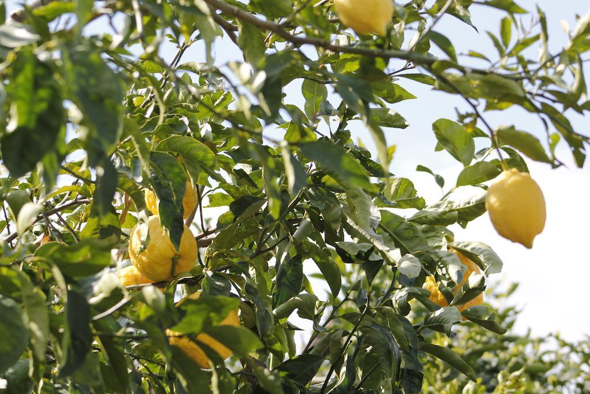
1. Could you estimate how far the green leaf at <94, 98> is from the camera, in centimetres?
Around 93.9 cm.
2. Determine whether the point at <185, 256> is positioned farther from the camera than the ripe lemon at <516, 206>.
yes
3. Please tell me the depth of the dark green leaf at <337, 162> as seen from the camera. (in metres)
I'd say 1.076 m.
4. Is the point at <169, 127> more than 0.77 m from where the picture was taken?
yes
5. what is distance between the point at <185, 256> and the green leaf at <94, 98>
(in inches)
approx 23.9 in
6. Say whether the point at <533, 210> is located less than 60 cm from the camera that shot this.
no
